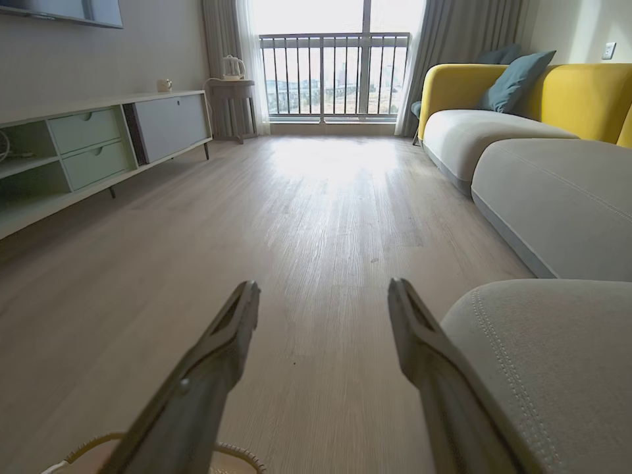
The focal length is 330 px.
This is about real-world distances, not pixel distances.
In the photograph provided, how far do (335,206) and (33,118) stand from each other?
126.2 centimetres

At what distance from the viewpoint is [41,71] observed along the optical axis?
155.7 cm

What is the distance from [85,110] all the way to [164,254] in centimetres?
76.9

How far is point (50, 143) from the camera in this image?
4.158 ft

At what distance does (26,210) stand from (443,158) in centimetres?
202.5

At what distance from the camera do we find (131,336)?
0.867m

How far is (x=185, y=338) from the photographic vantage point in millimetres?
859

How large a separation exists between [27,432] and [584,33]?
3.172 meters

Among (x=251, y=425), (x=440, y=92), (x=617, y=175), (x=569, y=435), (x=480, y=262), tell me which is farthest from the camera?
(x=440, y=92)

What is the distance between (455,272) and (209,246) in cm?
92.9

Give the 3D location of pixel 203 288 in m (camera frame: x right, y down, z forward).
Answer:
(-0.363, 0.166, 1.059)

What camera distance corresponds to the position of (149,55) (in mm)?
2324

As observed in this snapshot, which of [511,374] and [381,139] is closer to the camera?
[511,374]

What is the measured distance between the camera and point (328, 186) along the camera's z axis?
1945mm

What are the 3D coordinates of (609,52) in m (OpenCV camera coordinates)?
(1.685, -1.059, 1.774)

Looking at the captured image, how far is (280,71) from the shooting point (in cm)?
342.5

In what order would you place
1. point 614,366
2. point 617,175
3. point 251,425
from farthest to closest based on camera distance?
point 617,175, point 251,425, point 614,366

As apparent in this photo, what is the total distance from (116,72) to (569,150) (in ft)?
8.045

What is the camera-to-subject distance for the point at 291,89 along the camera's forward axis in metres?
3.507

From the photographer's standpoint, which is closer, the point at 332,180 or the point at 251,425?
the point at 251,425

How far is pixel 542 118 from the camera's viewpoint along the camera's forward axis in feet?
6.099

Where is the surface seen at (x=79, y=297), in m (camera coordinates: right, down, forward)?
(-0.746, 0.193, 1.026)
